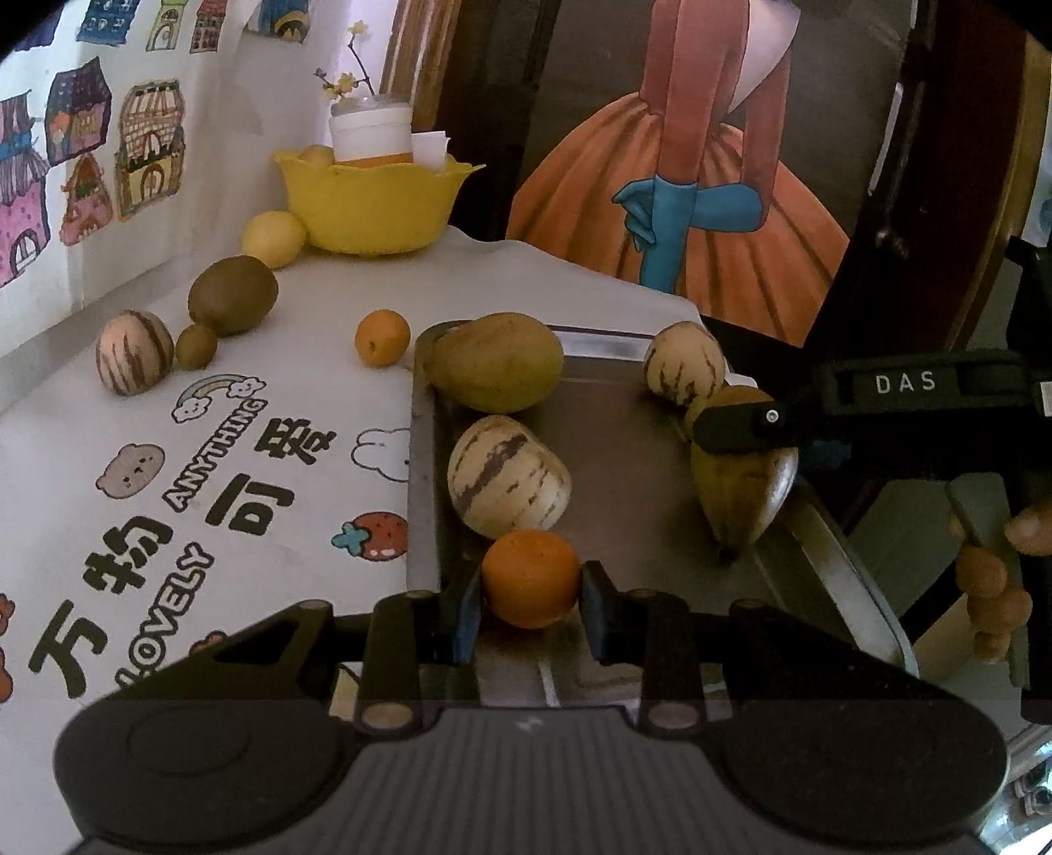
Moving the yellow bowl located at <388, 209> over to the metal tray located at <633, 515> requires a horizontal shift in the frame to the right.
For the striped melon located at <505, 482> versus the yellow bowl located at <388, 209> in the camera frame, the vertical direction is down.
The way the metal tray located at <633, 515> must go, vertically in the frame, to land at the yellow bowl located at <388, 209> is up.
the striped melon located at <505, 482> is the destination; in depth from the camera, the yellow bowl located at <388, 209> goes closer
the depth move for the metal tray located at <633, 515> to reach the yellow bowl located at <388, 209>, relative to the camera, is farther
